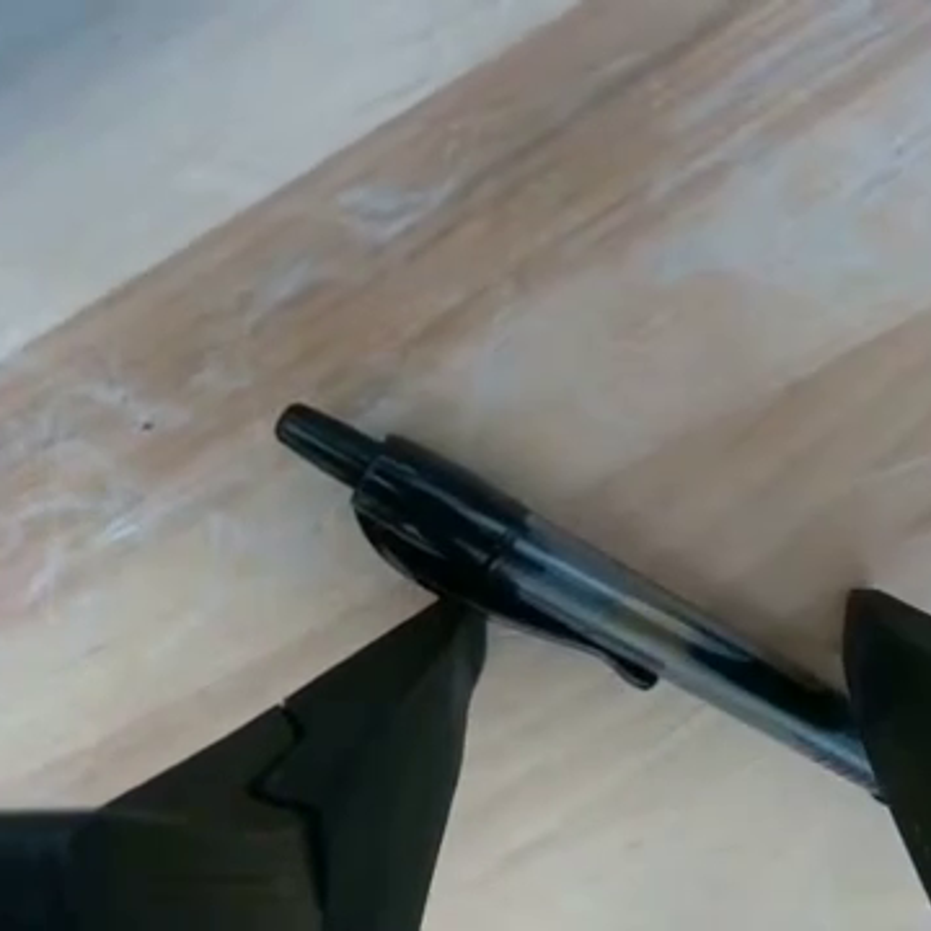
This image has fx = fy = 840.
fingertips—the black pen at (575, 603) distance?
2.6 cm
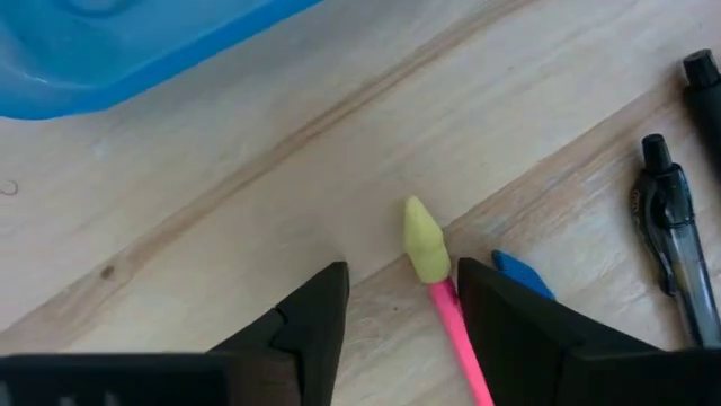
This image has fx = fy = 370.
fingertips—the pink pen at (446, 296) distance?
1.8 cm
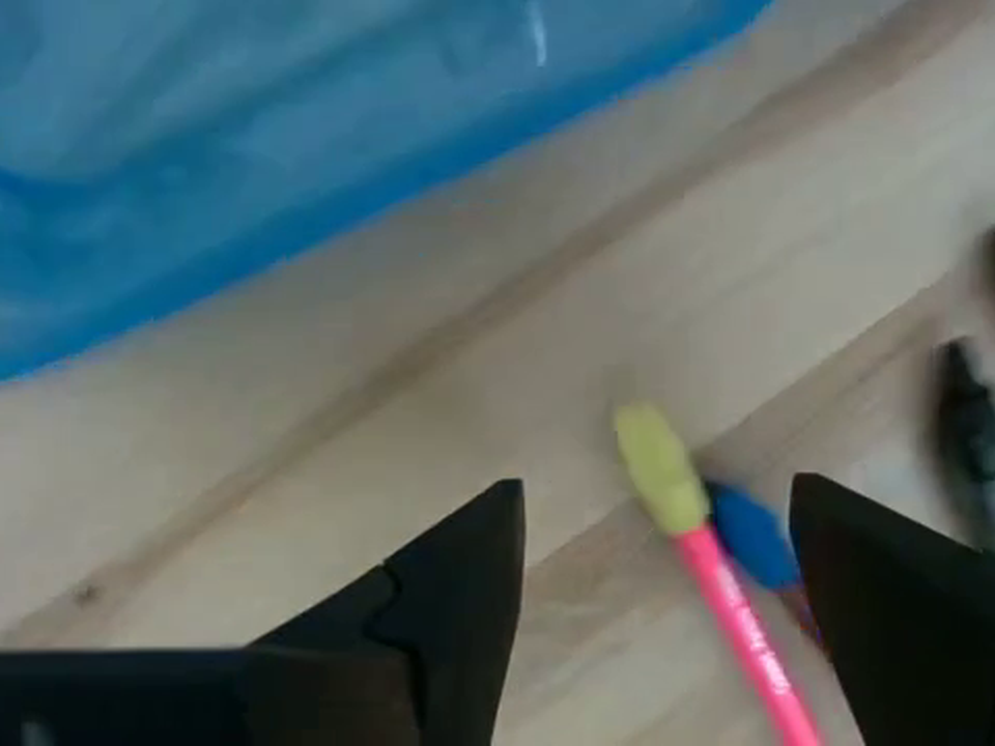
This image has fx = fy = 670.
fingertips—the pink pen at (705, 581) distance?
2.2 cm
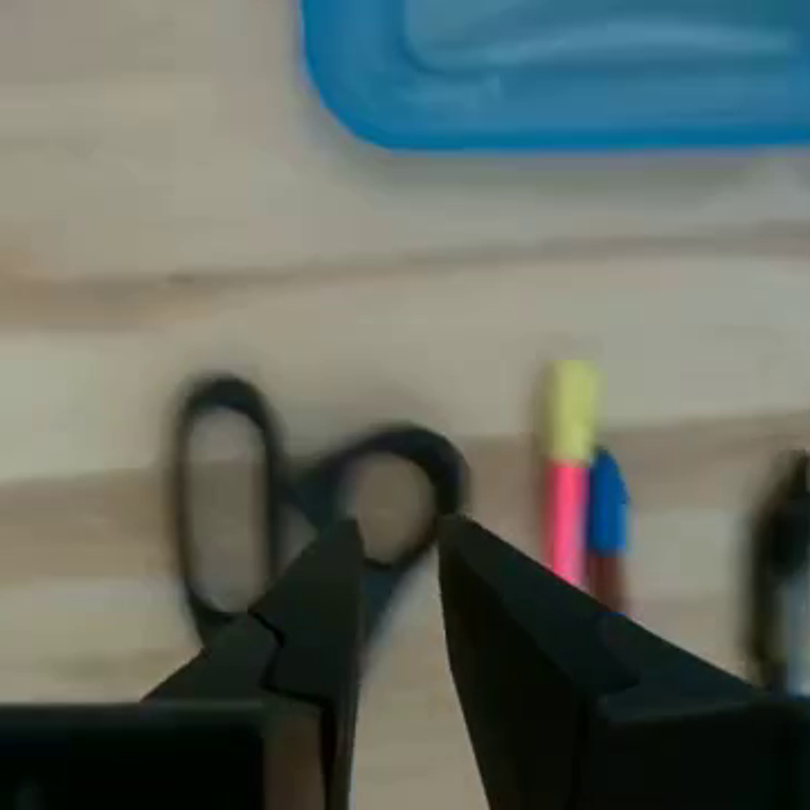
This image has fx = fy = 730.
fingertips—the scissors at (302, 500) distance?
6.3 cm
